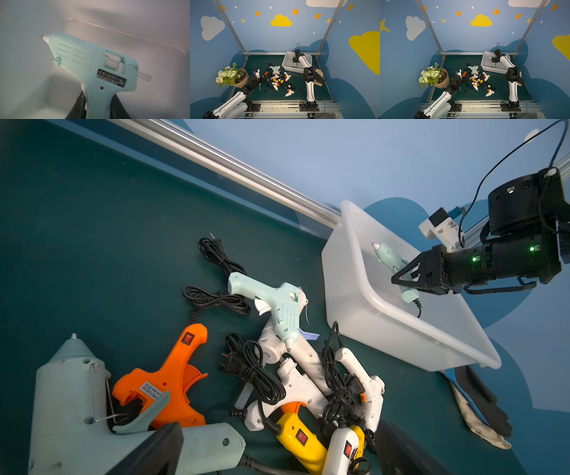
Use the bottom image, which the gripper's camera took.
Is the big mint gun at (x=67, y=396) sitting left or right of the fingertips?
Left.
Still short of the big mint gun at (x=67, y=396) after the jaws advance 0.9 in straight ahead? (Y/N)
Y.
